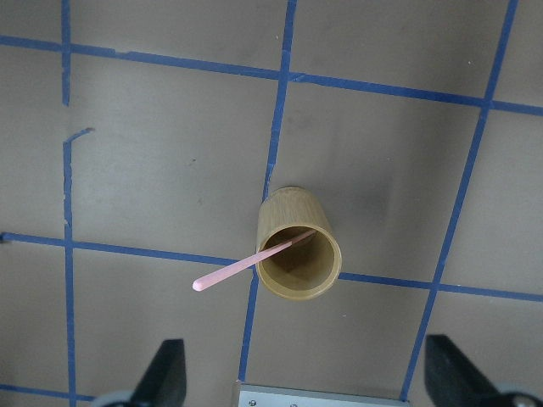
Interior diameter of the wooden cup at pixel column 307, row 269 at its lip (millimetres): 75 mm
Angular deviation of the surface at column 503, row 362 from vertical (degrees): 90 deg
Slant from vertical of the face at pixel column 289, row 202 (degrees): 0 deg
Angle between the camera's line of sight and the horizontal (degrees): 73 deg
